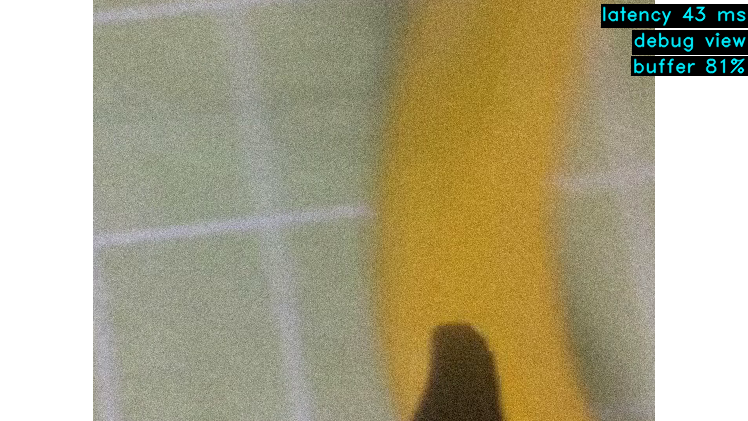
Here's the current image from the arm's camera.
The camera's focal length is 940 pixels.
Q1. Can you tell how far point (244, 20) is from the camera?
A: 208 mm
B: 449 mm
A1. A

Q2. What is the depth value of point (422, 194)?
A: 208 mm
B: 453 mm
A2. A

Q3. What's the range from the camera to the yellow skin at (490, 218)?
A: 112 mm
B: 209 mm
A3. B

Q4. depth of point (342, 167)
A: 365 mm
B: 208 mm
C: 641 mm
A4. B

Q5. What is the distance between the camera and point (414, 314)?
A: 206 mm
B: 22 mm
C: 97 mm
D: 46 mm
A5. A

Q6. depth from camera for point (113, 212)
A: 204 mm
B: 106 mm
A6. A

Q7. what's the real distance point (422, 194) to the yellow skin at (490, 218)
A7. 16 mm

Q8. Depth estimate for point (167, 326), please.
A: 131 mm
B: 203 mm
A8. B

